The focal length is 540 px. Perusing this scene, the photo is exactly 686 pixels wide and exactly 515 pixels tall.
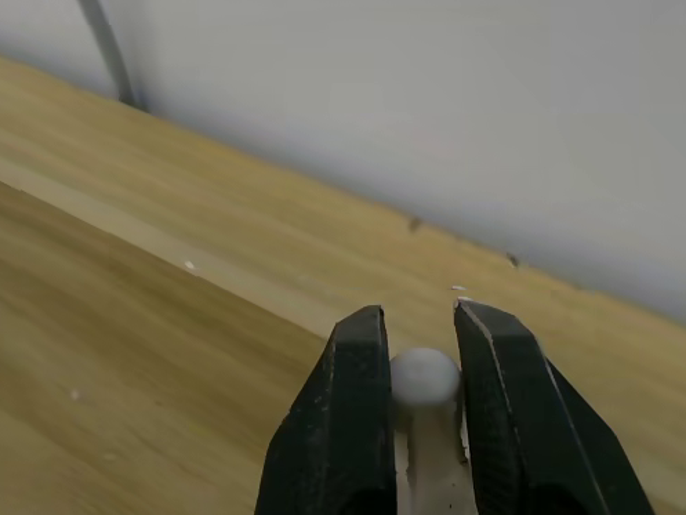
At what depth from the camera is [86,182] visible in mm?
192

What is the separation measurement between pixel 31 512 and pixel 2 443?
0.067 feet

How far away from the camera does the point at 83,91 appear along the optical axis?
8.70 inches

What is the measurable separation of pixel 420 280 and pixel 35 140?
150mm

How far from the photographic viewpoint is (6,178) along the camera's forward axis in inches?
7.59

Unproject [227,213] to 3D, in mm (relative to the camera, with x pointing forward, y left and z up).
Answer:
(183, 38, 14)

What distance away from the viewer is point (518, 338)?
0.260ft

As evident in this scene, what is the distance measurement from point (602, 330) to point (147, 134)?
0.17 m

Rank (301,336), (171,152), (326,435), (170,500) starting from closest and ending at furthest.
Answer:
1. (326,435)
2. (170,500)
3. (301,336)
4. (171,152)

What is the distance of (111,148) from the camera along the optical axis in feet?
0.66

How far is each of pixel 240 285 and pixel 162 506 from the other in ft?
0.21

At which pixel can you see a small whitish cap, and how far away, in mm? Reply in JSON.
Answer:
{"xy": [424, 383], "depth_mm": 83}

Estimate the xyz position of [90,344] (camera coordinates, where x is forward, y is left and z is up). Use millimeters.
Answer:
(155, 70, -24)

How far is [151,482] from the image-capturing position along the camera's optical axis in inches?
5.15

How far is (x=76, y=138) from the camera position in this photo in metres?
0.20

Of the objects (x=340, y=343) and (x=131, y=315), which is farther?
(x=131, y=315)

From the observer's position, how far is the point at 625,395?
0.14 m

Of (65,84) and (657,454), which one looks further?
(65,84)
